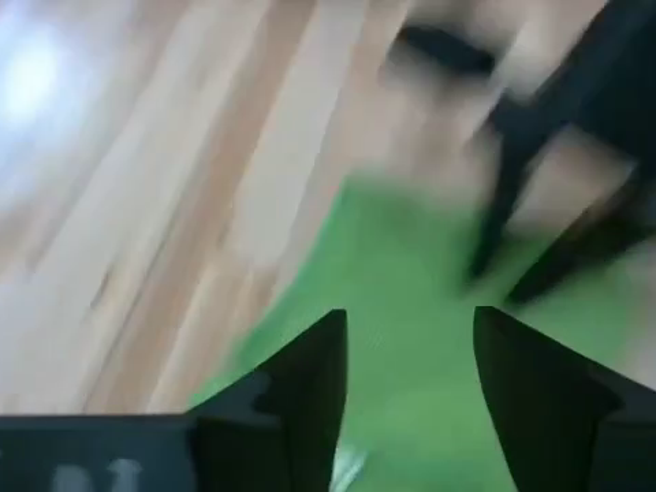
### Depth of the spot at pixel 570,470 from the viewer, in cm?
The z-distance from the camera to the spot at pixel 570,470 is 5.9 centimeters.

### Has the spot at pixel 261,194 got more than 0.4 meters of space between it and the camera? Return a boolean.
False

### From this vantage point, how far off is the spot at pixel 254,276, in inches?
The spot at pixel 254,276 lies at roughly 9.8 inches from the camera.

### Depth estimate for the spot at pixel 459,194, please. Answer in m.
From the lens, the spot at pixel 459,194 is about 0.246 meters away.

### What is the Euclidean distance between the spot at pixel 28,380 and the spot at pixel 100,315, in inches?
Between the spot at pixel 28,380 and the spot at pixel 100,315, the distance is 1.9 inches.

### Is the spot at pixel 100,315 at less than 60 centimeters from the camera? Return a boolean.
True

